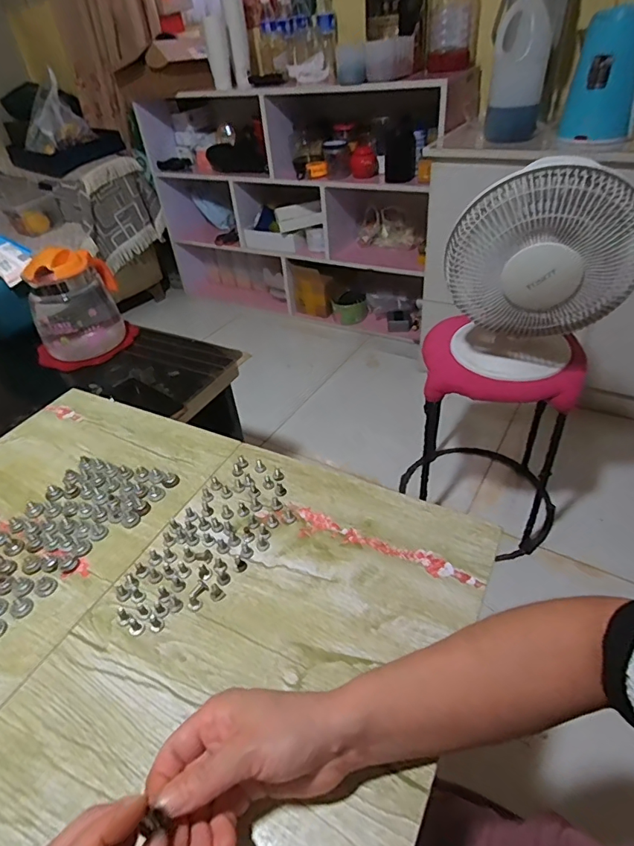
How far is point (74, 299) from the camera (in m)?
0.866
